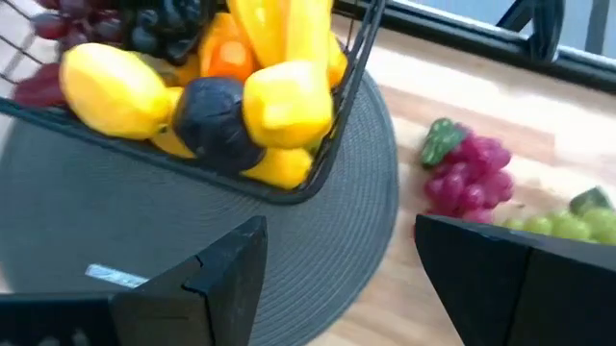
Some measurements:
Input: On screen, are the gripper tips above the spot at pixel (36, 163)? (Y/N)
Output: N.
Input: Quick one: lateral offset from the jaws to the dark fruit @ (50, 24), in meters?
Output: Approximately 0.199 m to the left.
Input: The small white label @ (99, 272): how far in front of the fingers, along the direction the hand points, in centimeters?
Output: About 12.5 cm.
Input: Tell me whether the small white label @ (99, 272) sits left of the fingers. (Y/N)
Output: Y.
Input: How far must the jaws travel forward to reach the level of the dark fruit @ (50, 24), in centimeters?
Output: Approximately 14.7 cm.
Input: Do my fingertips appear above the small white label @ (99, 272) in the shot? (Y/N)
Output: Y.
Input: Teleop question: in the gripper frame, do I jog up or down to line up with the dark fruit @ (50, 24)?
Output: To aim directly at the dark fruit @ (50, 24), the end effector must shift, in its own frame, up.
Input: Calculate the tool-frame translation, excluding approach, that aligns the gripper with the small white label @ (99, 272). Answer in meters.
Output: Move the gripper 0.197 m to the left and 0.119 m down.
